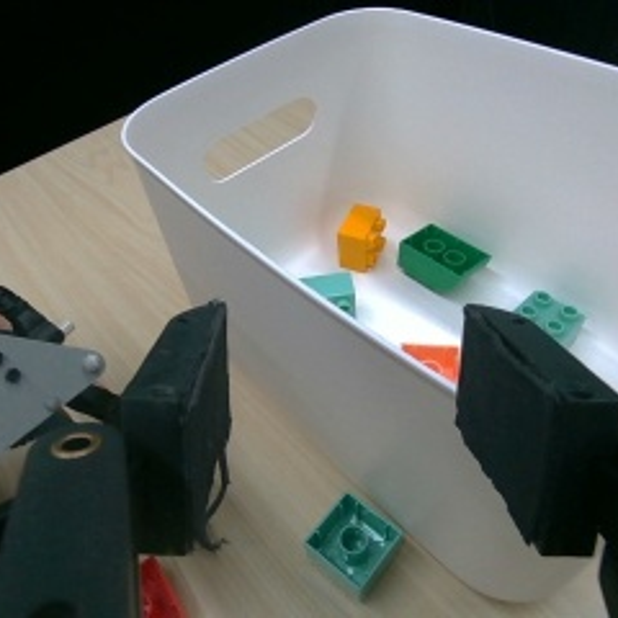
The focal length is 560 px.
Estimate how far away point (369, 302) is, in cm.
36.0
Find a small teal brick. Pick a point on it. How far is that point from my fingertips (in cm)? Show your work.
Where the fingertips would meet: pixel (341, 340), depth ≈ 11.2 cm
Small teal brick: pixel (565, 323), depth ≈ 30.6 cm
Ahead = object depth - fingertip depth = 30.6 - 11.2 = 19.4 cm
Right of the fingertips ≈ 13.8 cm
Down from the fingertips ≈ 0.2 cm
Total distance = √(ahead² + right² + down²) = √(19.4² + 13.8² + 0.2²) = 23.8 cm
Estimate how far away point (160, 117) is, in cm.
27.2
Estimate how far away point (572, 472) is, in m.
0.07
